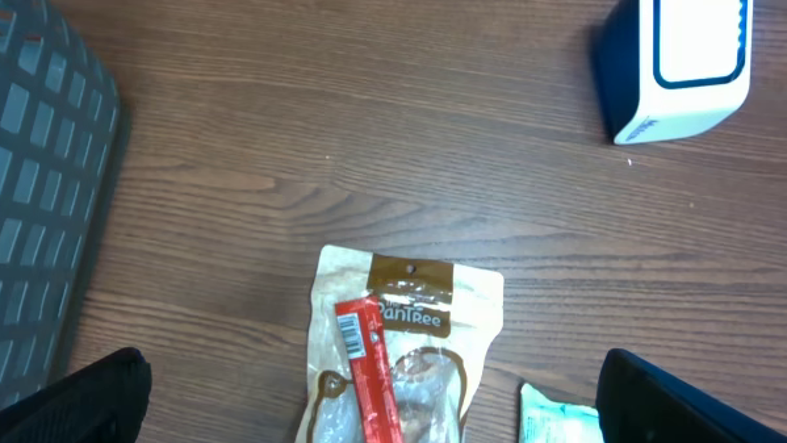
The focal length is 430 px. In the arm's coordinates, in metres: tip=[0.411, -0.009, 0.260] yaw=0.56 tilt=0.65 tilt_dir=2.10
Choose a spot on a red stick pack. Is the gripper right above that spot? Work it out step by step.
Red stick pack: at (359, 313)
Where the gripper would land: (357, 327)
Error right in the picture: about 0.002 m
Error up in the picture: about 0.011 m
Picture right, in the arm's axes = (cos(yaw), sin(yaw)) = (cos(0.56), sin(0.56)) = (0.847, 0.531)
Picture up, in the arm's axes = (-sin(yaw), cos(yaw)) = (-0.531, 0.847)
Move = error right * picture right + error up * picture up = 0.002 * (0.847, 0.531) + 0.011 * (-0.531, 0.847) = (-0.004, 0.010) m
Goal = tip + move = (0.411, -0.009) + (-0.004, 0.010) = (0.407, 0.001) m
Length of the move = sqrt((-0.004)^2 + 0.010^2) = 0.011 m
Lined up (within 0.02 m)? 0.011 < 0.02, so yes
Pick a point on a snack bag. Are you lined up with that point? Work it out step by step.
Snack bag: at (440, 299)
Where the gripper would land: (357, 327)
Error right in the picture: about 0.066 m
Error up in the picture: about 0.022 m
Picture right, in the arm's axes = (cos(yaw), sin(yaw)) = (cos(0.56), sin(0.56)) = (0.847, 0.531)
Picture up, in the arm's axes = (-sin(yaw), cos(yaw)) = (-0.531, 0.847)
Move = error right * picture right + error up * picture up = 0.066 * (0.847, 0.531) + 0.022 * (-0.531, 0.847) = (0.044, 0.054) m
Goal = tip + move = (0.411, -0.009) + (0.044, 0.054) = (0.455, 0.045) m
Length of the move = sqrt(0.044^2 + 0.054^2) = 0.070 m
Lined up (within 0.02 m)? 0.070 >= 0.02, so no
